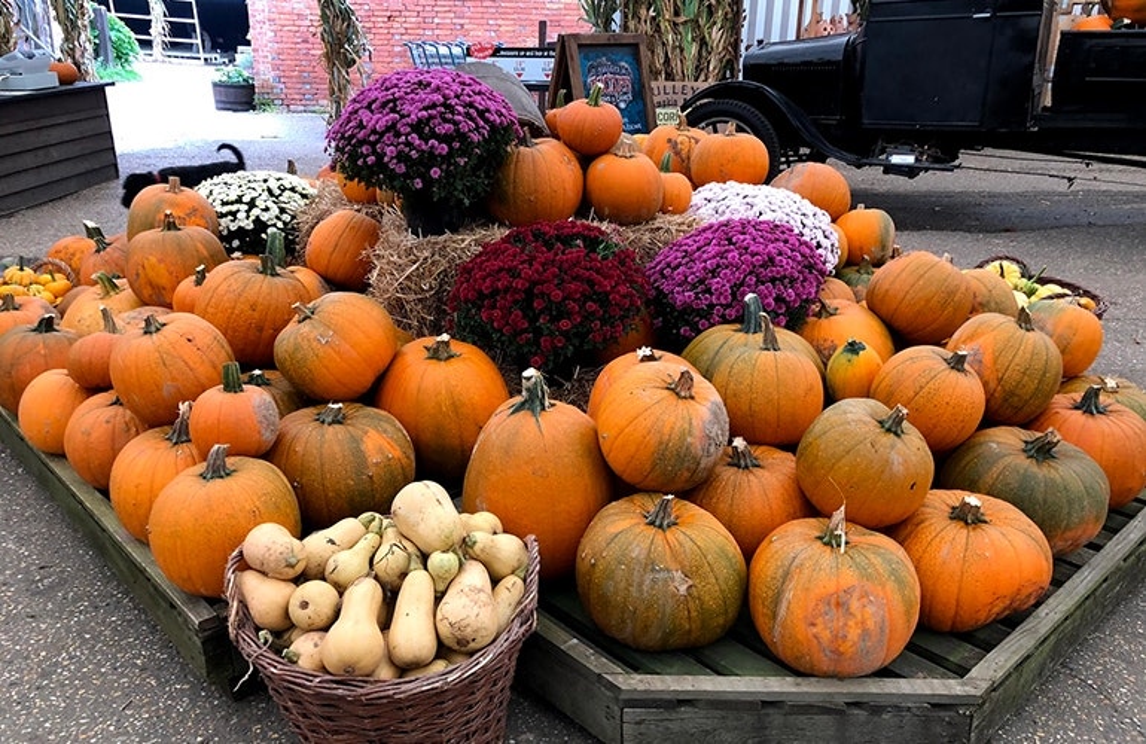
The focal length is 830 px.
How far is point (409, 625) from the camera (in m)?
1.806
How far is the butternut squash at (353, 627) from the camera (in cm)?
174.4
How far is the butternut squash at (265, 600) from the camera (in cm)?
190.7
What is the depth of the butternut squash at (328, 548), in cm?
203.9
